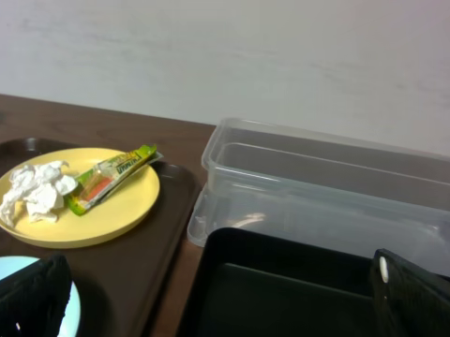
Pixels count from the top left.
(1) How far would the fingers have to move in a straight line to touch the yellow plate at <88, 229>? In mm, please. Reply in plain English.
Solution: Distance from the fingertips to the yellow plate at <88, 229>: 264 mm.
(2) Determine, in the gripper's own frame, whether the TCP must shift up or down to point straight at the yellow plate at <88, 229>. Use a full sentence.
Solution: The gripper should go down.
